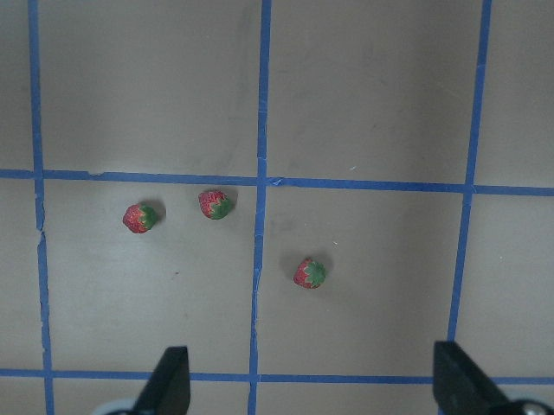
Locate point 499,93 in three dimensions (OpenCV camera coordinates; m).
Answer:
(0.241, -0.126, 0.438)

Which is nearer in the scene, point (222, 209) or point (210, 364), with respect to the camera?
point (222, 209)

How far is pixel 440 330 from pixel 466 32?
339mm

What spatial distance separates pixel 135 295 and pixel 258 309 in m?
0.14

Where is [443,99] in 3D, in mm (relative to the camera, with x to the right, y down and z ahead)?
(180, -119, 438)

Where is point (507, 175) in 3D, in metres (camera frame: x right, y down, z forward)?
(0.259, -0.037, 0.453)

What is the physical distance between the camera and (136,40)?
0.42 meters

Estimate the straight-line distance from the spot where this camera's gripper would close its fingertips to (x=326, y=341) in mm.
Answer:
337

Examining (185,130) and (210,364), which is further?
(210,364)

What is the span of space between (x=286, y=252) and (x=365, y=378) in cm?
18.6

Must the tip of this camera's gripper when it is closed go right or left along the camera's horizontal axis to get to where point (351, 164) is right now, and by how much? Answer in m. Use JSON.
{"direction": "right", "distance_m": 0.068}

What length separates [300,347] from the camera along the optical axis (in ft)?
1.57

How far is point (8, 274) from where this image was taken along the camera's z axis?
1.480 ft

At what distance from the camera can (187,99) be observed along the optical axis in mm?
428

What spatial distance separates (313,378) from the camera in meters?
0.49

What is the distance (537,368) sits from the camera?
0.49 m

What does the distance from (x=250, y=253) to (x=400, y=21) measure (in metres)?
0.30

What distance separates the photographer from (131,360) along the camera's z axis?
0.47m

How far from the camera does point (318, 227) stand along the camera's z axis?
0.46 metres

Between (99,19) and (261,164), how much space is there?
0.734 feet

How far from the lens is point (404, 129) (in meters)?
0.44

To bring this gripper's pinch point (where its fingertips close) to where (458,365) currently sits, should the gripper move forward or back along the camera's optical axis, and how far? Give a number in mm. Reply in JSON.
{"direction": "back", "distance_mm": 34}

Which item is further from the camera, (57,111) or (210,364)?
(210,364)

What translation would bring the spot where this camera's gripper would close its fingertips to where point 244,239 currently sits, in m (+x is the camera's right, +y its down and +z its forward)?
(-0.050, -0.023, 0.295)

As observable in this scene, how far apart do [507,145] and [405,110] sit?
0.406 feet
